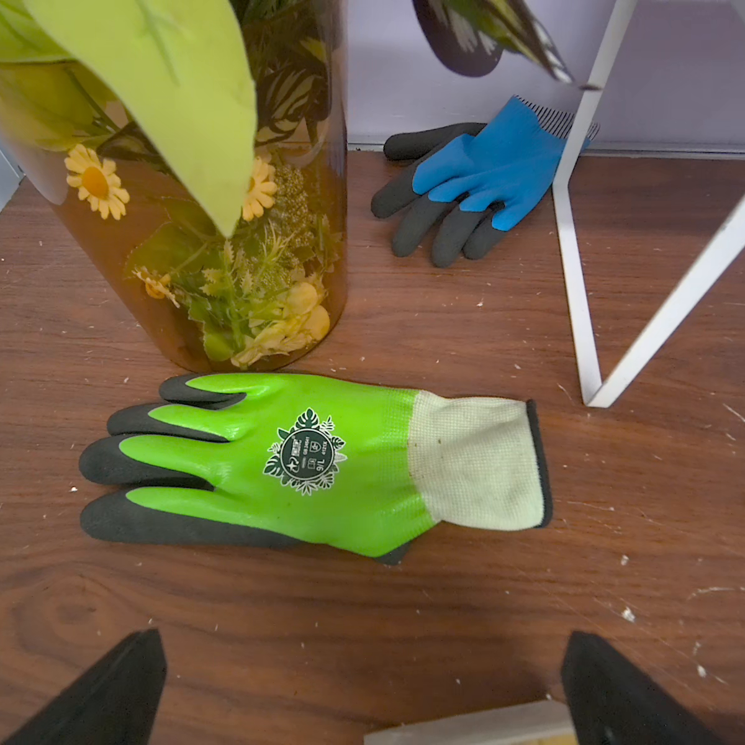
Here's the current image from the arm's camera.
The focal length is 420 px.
- Would a depth camera at this viewpoint give the blue glove near [483, 172] a lesser depth reading than the vase?
= no
- After rotating this photo by 180 degrees, is the blue glove near [483, 172] to the left or right of the vase?
= left
- If a cursor moved straight across the picture from left to right, would it pass the blue glove near [483, 172] before the vase?
= no
- If you moved straight from the lens to each object at the same pace, which trip, to the vase or the blue glove near [483, 172], would be quicker?
= the vase
